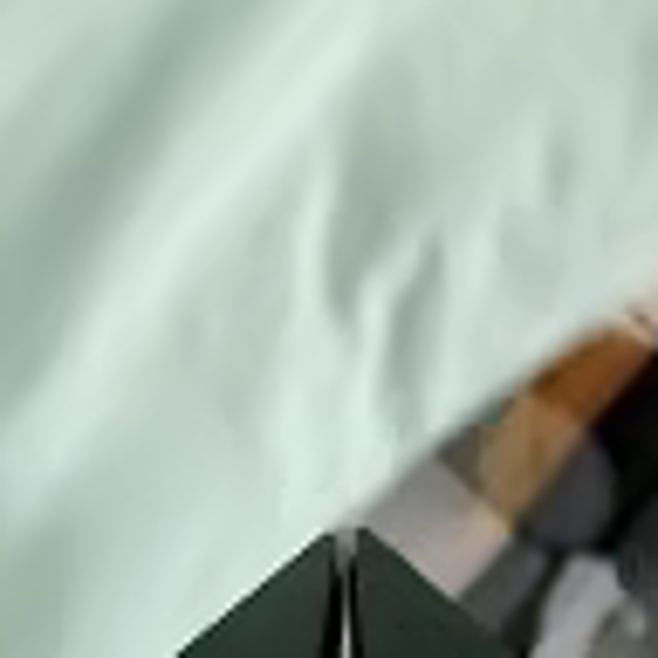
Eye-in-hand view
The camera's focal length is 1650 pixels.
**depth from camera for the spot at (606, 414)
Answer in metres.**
0.380

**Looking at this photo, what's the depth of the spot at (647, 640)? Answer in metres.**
0.421

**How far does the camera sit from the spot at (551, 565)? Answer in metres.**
0.388

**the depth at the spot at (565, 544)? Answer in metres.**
0.388

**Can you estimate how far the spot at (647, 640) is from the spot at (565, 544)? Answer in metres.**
0.051

